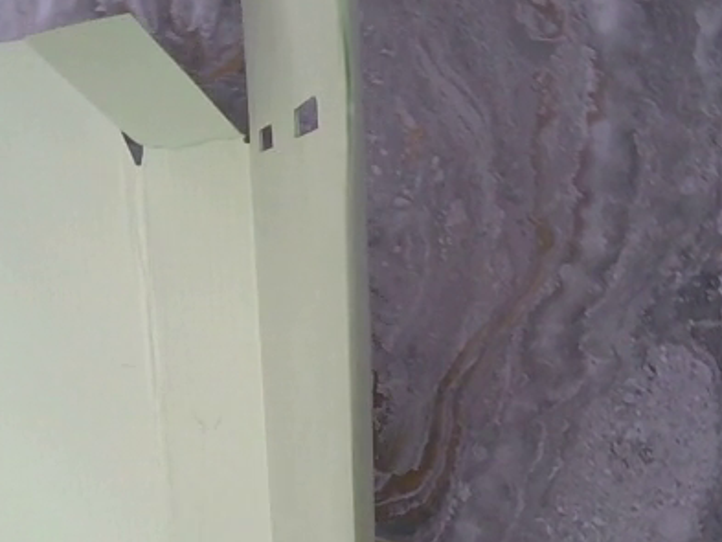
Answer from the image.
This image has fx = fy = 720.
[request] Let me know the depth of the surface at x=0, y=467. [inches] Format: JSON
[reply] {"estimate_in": 10.3}
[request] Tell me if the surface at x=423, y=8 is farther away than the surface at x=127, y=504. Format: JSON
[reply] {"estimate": true}
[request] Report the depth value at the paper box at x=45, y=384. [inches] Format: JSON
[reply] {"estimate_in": 10.1}
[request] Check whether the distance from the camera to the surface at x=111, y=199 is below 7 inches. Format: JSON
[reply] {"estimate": false}
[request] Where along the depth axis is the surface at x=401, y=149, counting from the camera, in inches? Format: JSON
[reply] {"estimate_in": 11.0}
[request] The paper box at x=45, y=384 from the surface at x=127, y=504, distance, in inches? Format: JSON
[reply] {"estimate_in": 2.1}
